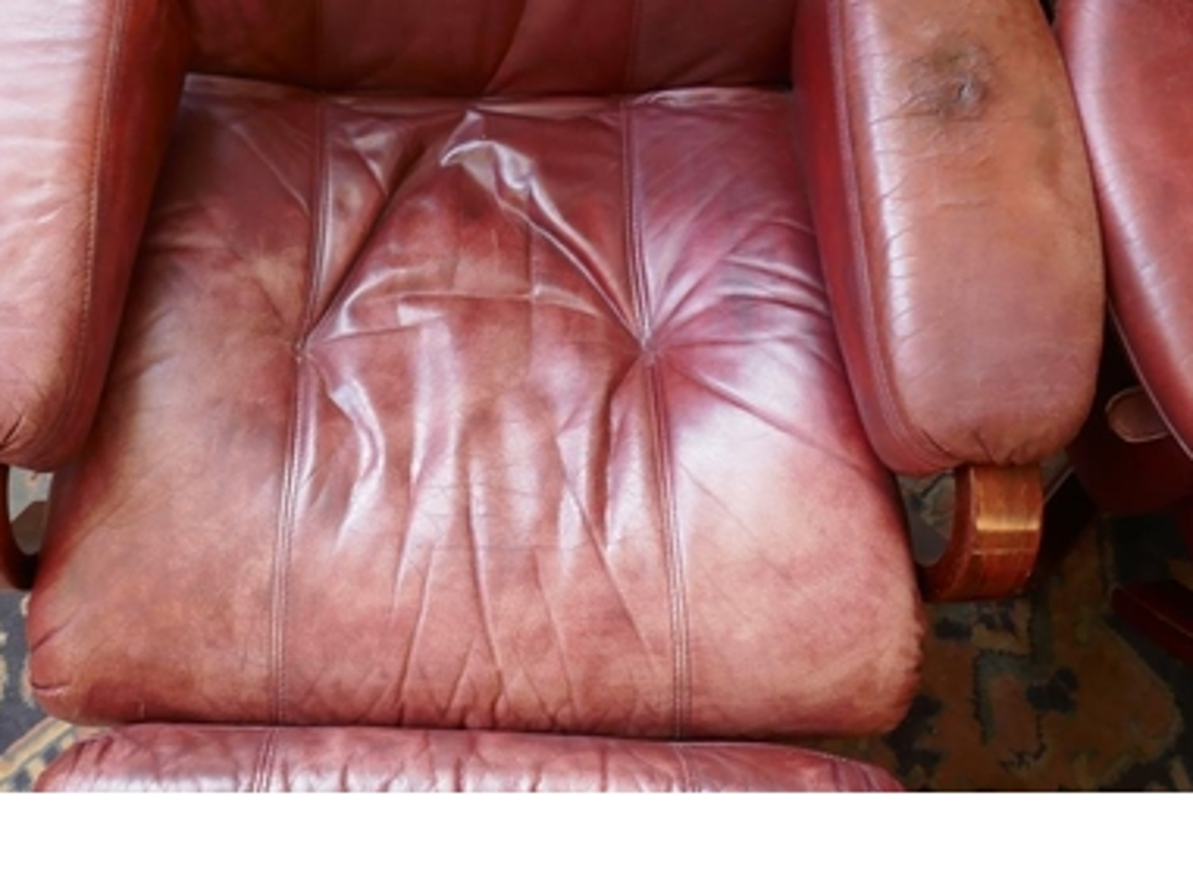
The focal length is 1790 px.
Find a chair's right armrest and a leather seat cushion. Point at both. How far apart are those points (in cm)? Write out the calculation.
Chair's right armrest: pixel (14, 183), depth: about 107.4 cm
Leather seat cushion: pixel (480, 430), depth: about 116.5 cm
Gap in the image plane: about 32.2 cm
Depth gap = 116.5 - 107.4 = 9.1 cm
Distance = sqrt(gap in the image plane^2 + depth gap^2) = sqrt(32.2^2 + 9.1^2) = 33.5 cm
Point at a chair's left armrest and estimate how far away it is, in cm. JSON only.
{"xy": [947, 189], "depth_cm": 108.0}
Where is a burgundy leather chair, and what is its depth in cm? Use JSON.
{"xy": [480, 270], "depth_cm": 123.2}
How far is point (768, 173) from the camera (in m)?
1.264
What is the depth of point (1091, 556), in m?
1.489
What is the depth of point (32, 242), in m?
1.063
